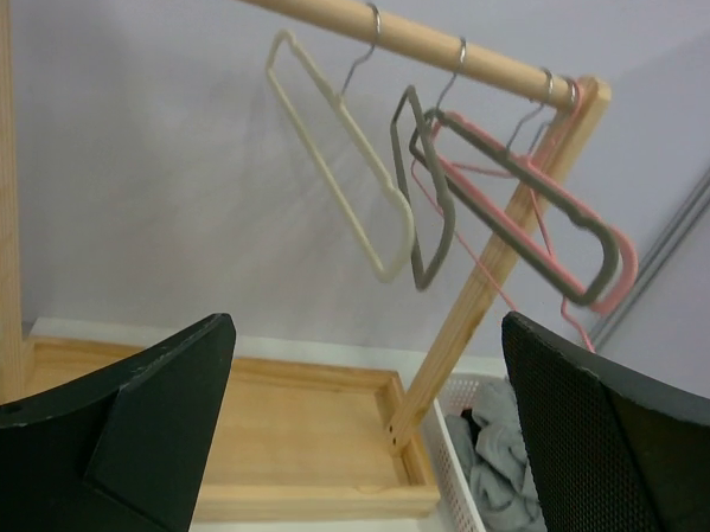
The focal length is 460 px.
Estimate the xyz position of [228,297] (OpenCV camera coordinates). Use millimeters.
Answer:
(-217, 55, 796)

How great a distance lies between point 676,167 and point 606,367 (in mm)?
964

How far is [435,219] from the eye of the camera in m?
0.80

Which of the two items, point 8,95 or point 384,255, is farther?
point 384,255

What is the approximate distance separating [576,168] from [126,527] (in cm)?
86.9

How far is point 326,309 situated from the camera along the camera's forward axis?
860mm

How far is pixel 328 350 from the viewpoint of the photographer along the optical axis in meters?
0.89

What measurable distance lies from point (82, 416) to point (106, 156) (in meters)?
0.65

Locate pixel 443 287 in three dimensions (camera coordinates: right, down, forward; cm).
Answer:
(17.1, 4.1, 89.2)

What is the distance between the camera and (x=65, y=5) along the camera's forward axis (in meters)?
0.52

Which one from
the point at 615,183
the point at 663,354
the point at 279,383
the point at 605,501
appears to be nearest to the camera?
the point at 605,501

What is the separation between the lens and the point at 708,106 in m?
0.80

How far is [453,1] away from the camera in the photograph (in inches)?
23.94

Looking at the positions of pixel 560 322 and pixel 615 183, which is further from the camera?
pixel 560 322

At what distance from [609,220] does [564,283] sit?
0.57 metres

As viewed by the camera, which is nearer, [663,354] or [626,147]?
[626,147]

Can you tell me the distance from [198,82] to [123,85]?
3.58 inches

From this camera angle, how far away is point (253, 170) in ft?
2.23

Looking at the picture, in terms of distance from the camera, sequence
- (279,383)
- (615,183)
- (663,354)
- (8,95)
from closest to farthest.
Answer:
(8,95)
(279,383)
(615,183)
(663,354)

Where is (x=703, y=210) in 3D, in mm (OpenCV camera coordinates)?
(687, -110, 894)

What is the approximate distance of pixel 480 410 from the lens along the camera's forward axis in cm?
68.4

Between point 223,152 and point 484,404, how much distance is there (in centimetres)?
52.8

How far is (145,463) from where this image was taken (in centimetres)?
9.3
